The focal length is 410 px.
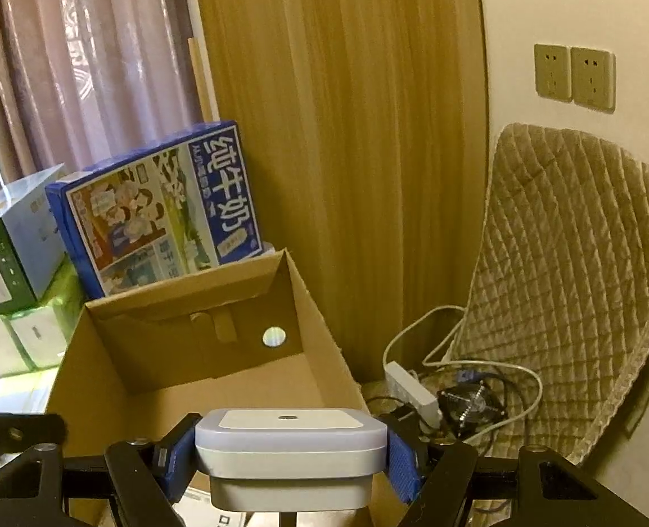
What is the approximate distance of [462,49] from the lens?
27.16 inches

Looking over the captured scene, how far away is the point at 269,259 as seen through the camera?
0.400 m

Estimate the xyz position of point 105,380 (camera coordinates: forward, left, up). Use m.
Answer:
(0.363, 0.215, -0.110)

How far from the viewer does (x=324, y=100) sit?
2.196 feet

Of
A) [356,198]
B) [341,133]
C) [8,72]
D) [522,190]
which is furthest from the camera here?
[8,72]

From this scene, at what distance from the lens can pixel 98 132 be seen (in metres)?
1.251

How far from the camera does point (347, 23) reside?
2.035 ft

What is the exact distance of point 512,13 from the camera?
1.944 feet

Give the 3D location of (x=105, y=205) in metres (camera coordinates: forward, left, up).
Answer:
(0.466, 0.265, 0.079)

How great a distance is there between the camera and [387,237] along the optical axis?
0.816 metres

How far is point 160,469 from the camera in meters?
0.087

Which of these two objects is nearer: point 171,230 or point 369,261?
point 171,230

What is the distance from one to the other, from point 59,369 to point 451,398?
68.7 centimetres

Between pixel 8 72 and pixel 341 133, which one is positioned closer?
pixel 341 133

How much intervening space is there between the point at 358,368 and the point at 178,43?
1172 mm

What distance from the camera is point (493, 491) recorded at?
0.080m

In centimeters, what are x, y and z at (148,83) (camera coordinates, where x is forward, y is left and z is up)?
(128.3, 58.8, 64.7)

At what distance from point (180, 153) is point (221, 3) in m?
0.262

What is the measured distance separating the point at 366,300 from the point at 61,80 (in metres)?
1.256

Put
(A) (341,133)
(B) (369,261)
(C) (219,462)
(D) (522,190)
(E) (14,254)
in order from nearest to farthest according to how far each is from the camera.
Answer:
(C) (219,462) → (E) (14,254) → (D) (522,190) → (A) (341,133) → (B) (369,261)

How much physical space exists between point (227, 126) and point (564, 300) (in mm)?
562

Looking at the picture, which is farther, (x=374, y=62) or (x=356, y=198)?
(x=356, y=198)

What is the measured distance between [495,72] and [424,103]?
0.163m
